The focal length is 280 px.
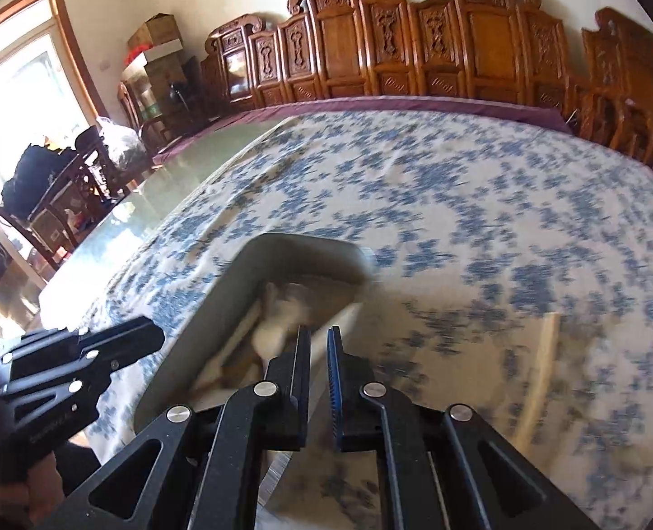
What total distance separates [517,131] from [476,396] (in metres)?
0.516

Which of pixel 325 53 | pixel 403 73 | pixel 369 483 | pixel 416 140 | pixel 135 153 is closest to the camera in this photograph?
pixel 369 483

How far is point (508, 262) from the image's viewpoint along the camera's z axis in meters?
0.228

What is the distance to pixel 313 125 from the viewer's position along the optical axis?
0.594 meters

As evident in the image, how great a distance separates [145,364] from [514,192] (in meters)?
0.482

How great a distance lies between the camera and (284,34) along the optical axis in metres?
1.089

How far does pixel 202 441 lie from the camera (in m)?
0.063

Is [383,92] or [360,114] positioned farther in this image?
[383,92]

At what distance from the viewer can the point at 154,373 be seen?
16.7 centimetres

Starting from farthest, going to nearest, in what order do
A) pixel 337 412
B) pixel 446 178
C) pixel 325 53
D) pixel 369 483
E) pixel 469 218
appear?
1. pixel 325 53
2. pixel 446 178
3. pixel 469 218
4. pixel 369 483
5. pixel 337 412

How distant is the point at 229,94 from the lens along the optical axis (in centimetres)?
147.1

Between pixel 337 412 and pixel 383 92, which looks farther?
pixel 383 92

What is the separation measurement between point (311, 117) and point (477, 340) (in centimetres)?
64.5

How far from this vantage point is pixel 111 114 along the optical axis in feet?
4.350

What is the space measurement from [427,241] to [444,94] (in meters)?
1.059

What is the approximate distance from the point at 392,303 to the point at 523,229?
0.579 feet

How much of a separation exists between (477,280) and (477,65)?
1.118 meters

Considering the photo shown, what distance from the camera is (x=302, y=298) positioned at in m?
0.226

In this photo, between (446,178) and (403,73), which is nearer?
(446,178)

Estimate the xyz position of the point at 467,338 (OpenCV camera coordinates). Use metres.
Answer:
(0.110, 0.057, 0.192)

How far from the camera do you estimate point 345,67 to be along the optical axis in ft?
3.553

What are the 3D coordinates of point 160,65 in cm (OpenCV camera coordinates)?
(-108.7, -133.8, 124.3)

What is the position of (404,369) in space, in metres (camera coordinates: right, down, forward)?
(0.058, 0.077, 0.189)
